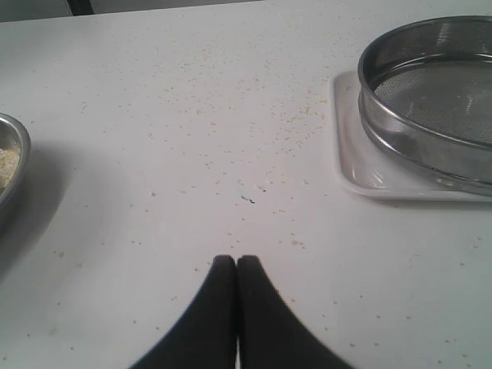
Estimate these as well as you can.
- Using clock directions with 12 straight ahead, is the sieve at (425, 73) nearer 9 o'clock or 3 o'clock for someone behind the camera facing the same way?
= 3 o'clock
- Which of left or right would make the claim 'the sieve isn't on the gripper's ___' a lie, judging by the camera view?
= right
